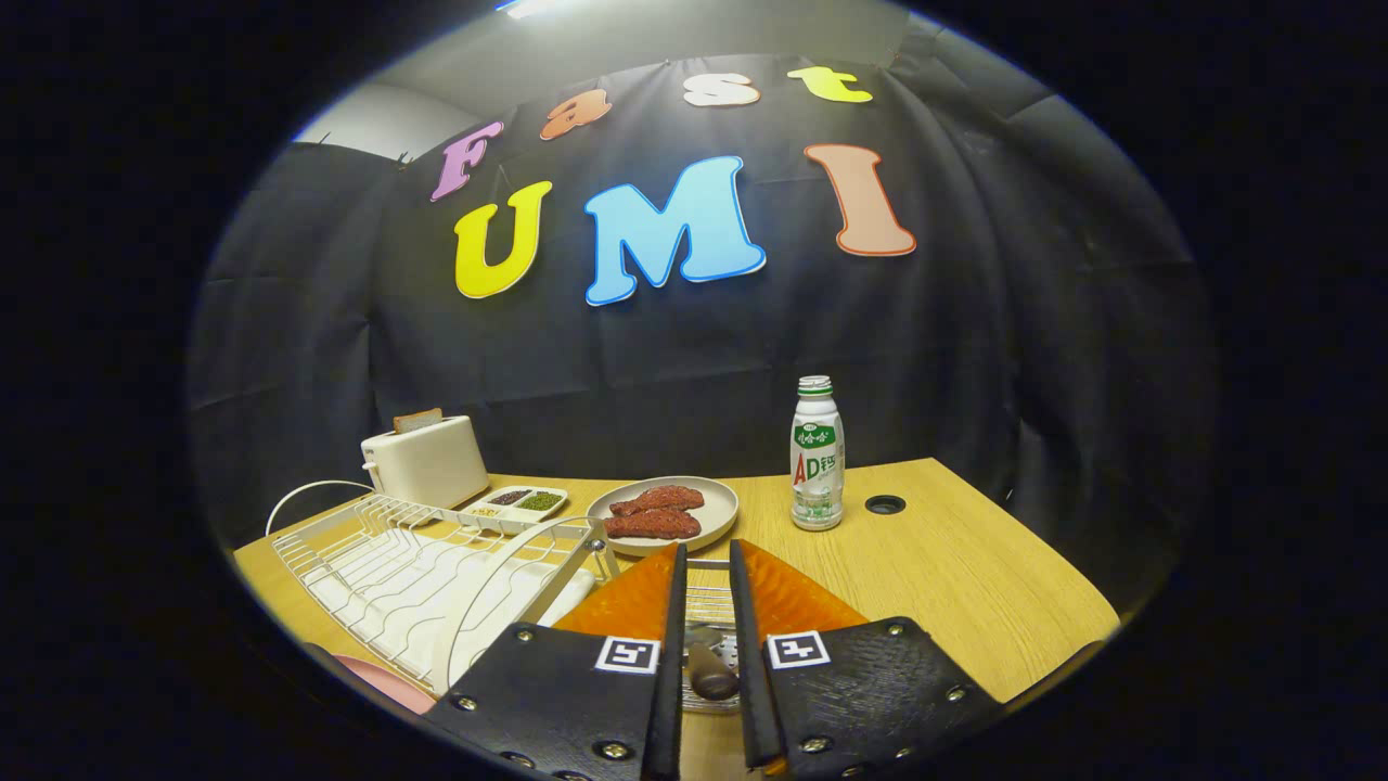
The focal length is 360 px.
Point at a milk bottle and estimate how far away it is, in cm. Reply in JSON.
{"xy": [815, 455], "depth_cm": 36.6}
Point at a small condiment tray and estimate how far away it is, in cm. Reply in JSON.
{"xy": [514, 504], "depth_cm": 48.8}
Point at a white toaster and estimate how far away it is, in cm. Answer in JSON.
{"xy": [426, 461], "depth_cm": 43.3}
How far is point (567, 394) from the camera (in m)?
0.66
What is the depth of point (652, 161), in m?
0.56
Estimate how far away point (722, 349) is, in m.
0.59
